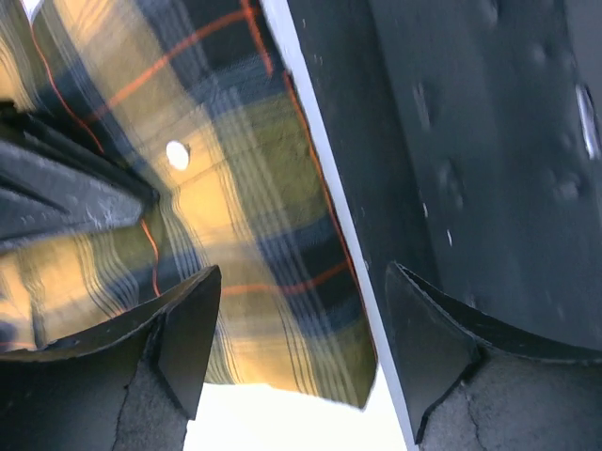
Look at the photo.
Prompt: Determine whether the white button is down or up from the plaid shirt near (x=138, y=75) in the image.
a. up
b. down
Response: b

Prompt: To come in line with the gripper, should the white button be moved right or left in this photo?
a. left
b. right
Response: b

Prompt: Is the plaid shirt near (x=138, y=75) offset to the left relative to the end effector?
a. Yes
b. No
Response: a

